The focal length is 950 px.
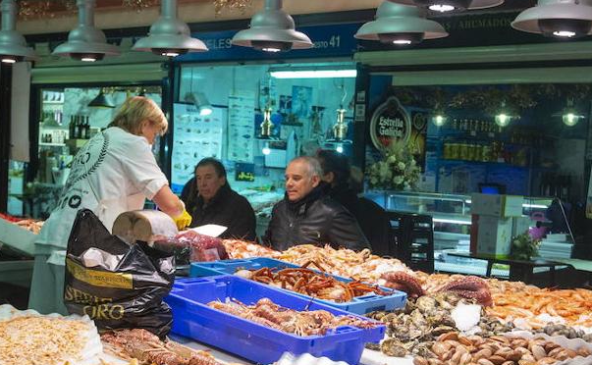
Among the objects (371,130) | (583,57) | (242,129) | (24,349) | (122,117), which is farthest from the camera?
(242,129)

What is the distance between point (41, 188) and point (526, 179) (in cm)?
685

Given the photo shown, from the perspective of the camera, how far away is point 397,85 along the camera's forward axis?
8742 mm

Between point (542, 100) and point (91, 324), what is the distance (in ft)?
17.4

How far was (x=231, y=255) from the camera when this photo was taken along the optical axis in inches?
229

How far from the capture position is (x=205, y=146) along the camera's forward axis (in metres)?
10.8

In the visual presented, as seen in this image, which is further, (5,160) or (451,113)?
(5,160)

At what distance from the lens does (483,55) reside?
794 centimetres

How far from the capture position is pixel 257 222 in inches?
395

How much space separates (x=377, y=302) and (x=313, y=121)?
229 inches

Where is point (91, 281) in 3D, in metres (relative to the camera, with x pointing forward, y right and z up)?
(3.48, -0.74, -0.36)

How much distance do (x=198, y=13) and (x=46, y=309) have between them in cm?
539

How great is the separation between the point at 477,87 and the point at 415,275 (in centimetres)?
366

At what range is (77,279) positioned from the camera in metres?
3.50

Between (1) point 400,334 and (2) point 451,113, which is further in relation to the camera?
(2) point 451,113

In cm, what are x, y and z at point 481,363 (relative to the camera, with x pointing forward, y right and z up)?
(332, 66, -64)

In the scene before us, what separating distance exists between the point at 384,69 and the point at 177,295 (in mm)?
5390

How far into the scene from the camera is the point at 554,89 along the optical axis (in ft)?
25.1

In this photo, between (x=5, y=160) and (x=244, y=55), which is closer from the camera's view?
(x=244, y=55)

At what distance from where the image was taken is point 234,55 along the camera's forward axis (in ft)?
33.9

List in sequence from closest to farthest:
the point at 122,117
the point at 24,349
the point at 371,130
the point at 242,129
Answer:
the point at 24,349 → the point at 122,117 → the point at 371,130 → the point at 242,129

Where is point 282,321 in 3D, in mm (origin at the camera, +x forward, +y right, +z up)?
(3462, -50, -508)

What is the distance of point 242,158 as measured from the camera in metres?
10.6
